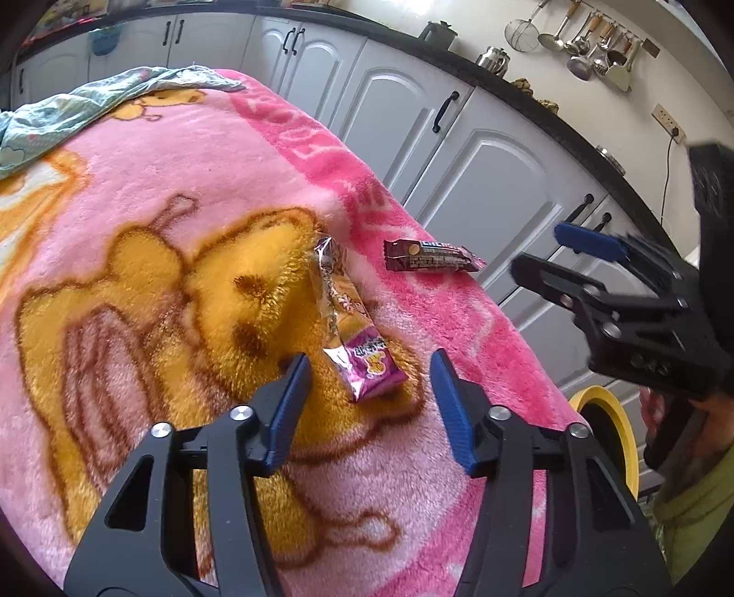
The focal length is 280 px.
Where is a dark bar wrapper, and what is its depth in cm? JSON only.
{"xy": [403, 256], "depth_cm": 18.4}
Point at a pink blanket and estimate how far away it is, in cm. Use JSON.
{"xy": [128, 233], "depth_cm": 11.9}
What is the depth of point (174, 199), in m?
0.15
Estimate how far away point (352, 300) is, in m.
0.14
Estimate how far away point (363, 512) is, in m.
0.09
